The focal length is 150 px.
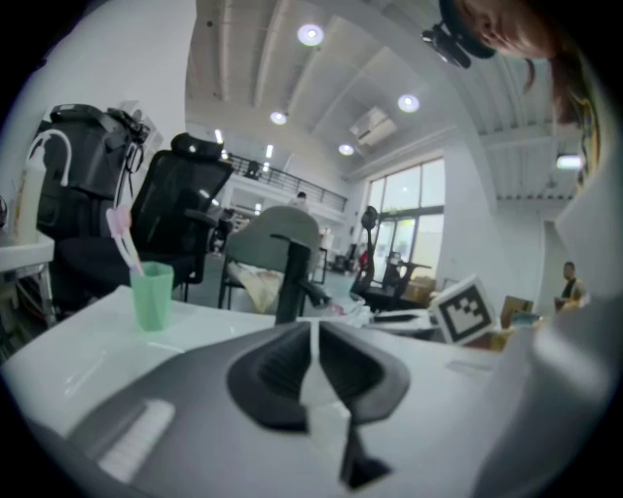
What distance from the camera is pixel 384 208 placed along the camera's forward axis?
5095mm

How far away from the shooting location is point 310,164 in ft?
18.720

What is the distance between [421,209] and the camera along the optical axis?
3.783 m

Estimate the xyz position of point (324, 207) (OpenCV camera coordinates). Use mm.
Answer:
(519, -1800, 6269)

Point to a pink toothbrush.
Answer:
(123, 237)

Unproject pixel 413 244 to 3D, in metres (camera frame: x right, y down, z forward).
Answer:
(3.022, -0.121, 3.916)

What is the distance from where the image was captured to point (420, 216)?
12.583 feet

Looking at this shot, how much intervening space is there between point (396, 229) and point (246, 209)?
17.431 feet

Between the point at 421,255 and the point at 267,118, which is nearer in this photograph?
the point at 421,255

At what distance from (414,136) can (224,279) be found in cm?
579.9

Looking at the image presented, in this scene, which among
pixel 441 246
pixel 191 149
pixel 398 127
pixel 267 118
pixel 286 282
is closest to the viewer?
pixel 286 282

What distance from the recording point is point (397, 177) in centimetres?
472.6

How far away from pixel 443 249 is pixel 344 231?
412.4 cm

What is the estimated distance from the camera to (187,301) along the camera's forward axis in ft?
2.900

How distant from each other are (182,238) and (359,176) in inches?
275.99

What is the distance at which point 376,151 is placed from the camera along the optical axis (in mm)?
4840

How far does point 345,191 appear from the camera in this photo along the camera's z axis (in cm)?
662.6

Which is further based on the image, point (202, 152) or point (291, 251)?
point (202, 152)
